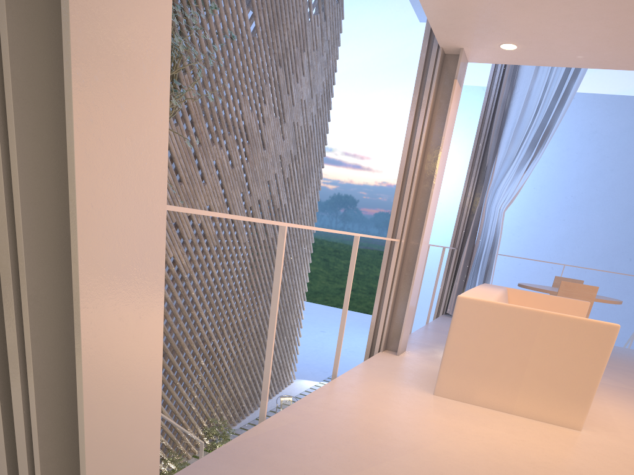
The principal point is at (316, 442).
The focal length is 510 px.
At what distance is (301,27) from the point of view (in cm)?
422

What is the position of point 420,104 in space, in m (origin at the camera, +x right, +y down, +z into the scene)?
(0.41, -1.33, 2.00)

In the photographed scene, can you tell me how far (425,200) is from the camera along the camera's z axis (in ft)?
7.05

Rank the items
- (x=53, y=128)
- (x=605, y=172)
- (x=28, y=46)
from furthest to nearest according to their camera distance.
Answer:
(x=605, y=172) → (x=53, y=128) → (x=28, y=46)

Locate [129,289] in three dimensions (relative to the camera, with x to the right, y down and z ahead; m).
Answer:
(-0.23, -0.19, 0.63)

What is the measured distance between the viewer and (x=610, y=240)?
28.1 feet

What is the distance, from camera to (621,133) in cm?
808

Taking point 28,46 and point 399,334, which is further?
point 399,334

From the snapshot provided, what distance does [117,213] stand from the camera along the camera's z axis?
582 millimetres

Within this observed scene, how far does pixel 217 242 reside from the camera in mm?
3717

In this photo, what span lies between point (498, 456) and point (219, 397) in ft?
11.1

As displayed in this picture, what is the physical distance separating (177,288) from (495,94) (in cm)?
250

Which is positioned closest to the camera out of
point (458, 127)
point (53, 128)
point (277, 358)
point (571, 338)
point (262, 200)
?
point (53, 128)

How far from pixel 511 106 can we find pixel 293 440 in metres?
3.43

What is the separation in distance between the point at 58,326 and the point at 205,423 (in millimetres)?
3683

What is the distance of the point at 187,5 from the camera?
2.75m

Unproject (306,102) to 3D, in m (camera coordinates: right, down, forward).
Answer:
(-0.10, -3.15, 4.73)

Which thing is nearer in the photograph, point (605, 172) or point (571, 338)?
point (571, 338)

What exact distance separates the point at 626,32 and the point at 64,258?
73.7 inches

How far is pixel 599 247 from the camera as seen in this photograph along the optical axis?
8663mm

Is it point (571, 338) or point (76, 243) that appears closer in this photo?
point (76, 243)

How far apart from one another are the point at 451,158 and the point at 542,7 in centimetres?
865

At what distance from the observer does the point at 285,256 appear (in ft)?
17.0
